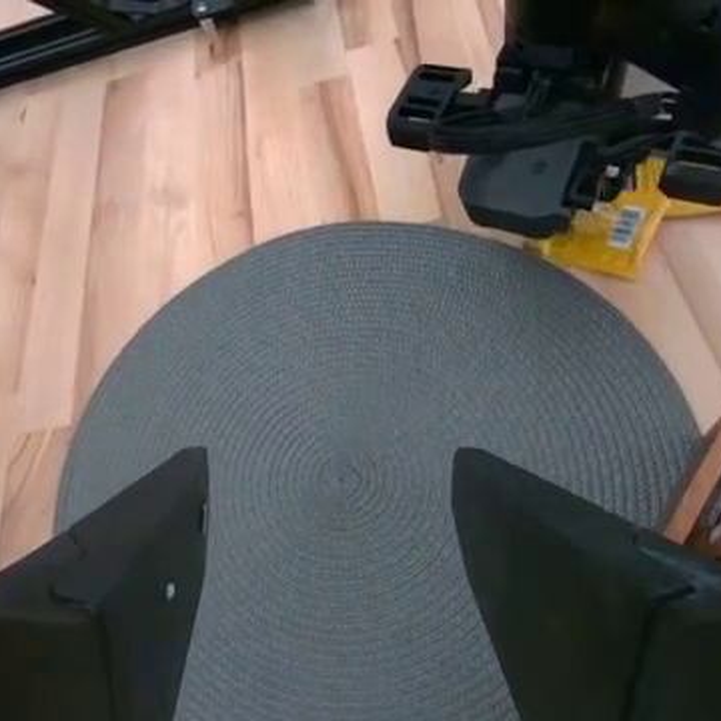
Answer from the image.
Best lateral move for the gripper to line up with the tray seen at 711,473: right.
To come in line with the gripper, the yellow packet seen at 619,227 has to travel across the image to the left.
Toward the tray seen at 711,473, the yellow packet seen at 619,227 must move in the image in this vertical direction: down.
